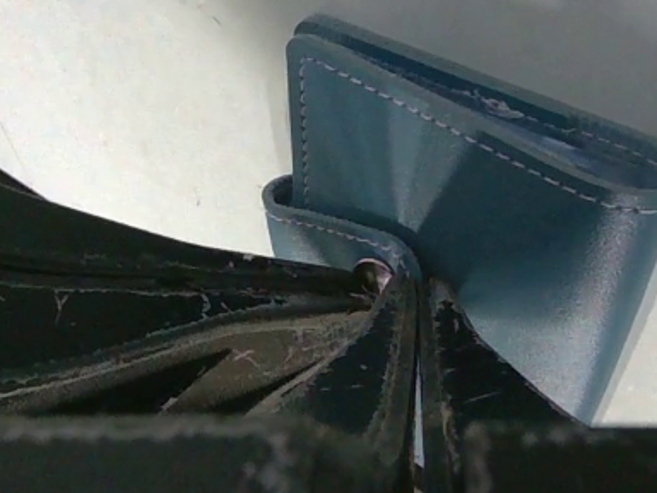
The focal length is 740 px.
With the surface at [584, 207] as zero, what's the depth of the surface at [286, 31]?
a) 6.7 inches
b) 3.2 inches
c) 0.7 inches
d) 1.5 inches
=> d
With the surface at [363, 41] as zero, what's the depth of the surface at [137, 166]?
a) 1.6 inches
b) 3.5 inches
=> b
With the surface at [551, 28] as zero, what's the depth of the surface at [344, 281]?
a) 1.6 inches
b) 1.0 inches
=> a
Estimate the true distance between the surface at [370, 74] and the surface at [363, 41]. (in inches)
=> 0.4 inches
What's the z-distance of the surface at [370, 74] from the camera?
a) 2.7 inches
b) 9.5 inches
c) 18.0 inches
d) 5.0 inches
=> d
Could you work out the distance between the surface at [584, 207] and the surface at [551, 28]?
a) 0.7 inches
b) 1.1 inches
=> b
